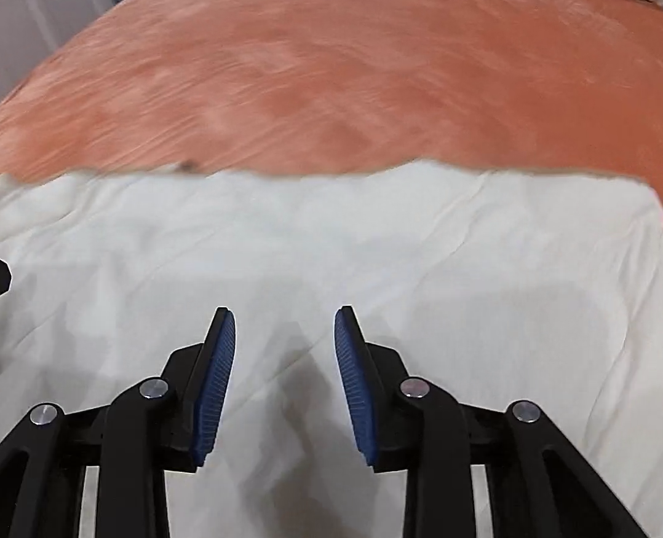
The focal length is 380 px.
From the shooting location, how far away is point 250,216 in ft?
0.75

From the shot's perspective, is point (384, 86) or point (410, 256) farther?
point (384, 86)

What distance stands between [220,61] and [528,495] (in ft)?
1.69

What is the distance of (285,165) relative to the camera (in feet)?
0.98

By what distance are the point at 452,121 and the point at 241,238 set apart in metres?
0.22

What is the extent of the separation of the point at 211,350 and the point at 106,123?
413mm

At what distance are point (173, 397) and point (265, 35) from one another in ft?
1.74

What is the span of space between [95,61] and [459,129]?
61.6 centimetres

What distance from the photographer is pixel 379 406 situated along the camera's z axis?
0.259 ft

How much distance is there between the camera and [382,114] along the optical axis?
12.81 inches

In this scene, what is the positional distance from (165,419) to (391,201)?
0.621 feet

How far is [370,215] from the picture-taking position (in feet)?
0.74

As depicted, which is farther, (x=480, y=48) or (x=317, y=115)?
(x=480, y=48)

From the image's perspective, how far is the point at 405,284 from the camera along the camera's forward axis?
0.20 meters

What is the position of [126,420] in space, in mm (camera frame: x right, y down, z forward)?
(-39, 32, 64)

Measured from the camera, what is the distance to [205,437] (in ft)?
0.24

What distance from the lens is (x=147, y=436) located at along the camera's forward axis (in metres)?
0.06

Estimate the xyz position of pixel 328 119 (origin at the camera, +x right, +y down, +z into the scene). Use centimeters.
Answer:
(-0.1, -13.5, 32.7)

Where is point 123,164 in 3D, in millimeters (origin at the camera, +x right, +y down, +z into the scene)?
(-204, -100, 324)

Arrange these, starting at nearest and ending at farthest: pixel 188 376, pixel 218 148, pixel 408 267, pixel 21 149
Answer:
pixel 188 376
pixel 408 267
pixel 218 148
pixel 21 149

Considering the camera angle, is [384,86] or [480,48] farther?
[480,48]

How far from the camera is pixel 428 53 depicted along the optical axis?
38.8 cm

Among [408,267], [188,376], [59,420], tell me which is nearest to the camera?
[59,420]
